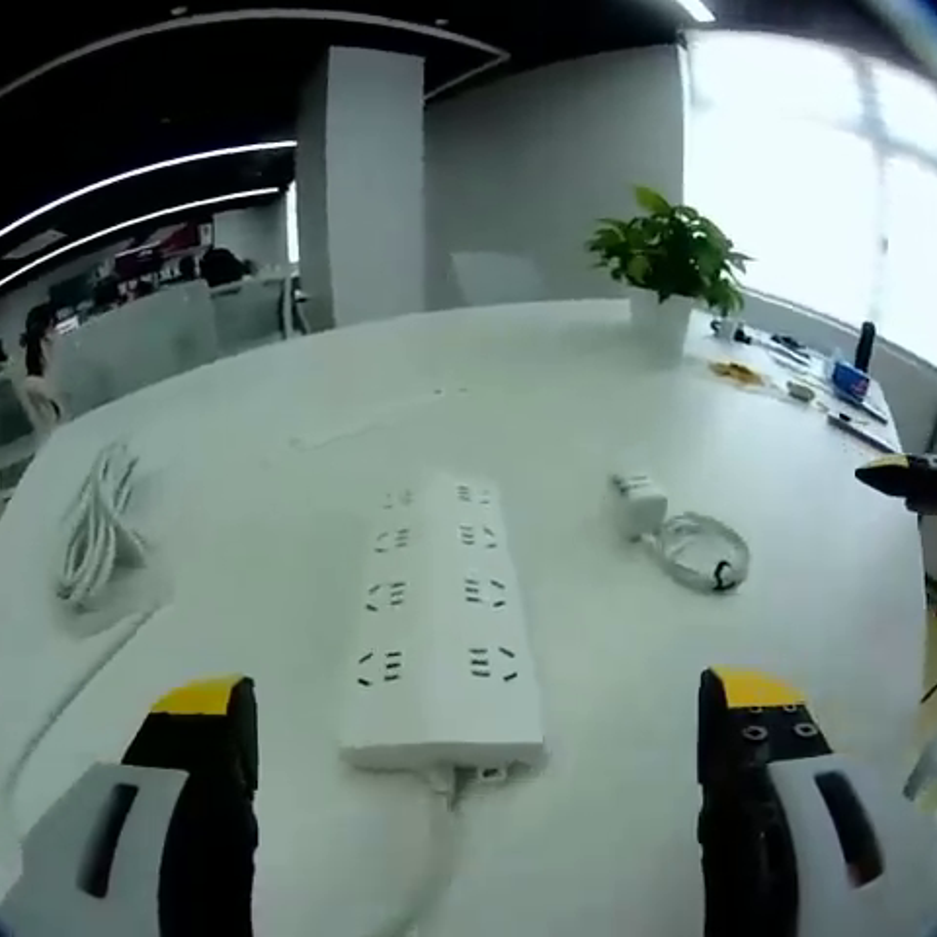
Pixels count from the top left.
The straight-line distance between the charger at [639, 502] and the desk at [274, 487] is 0.311 m.
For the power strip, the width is 0.088 m.
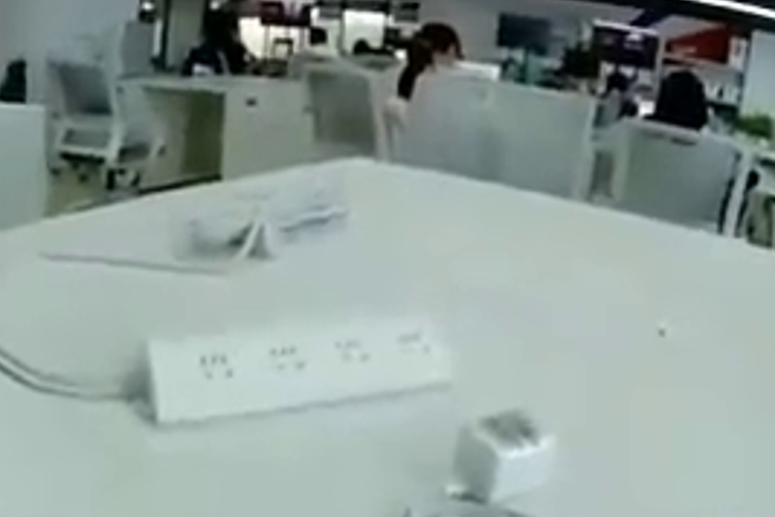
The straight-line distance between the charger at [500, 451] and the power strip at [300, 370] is 0.144 m.
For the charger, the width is 0.055 m.
